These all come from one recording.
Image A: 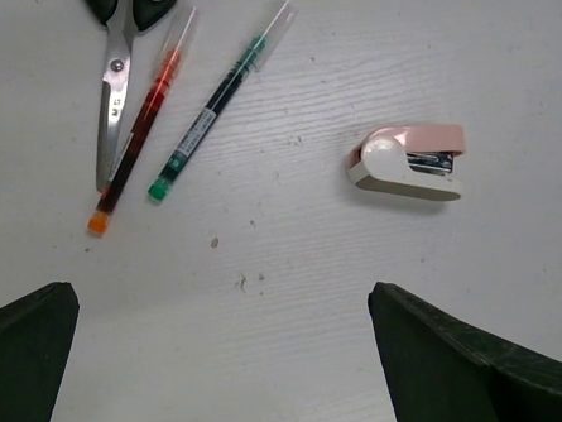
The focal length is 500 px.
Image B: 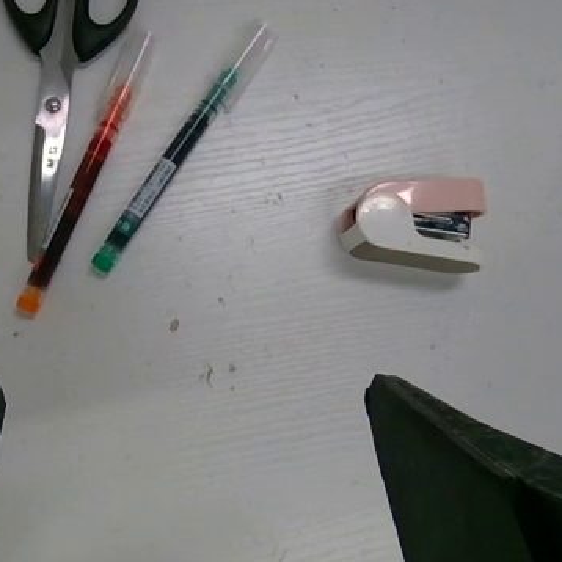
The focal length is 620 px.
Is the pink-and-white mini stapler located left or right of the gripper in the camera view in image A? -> Right.
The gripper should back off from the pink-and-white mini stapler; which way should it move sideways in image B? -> Left.
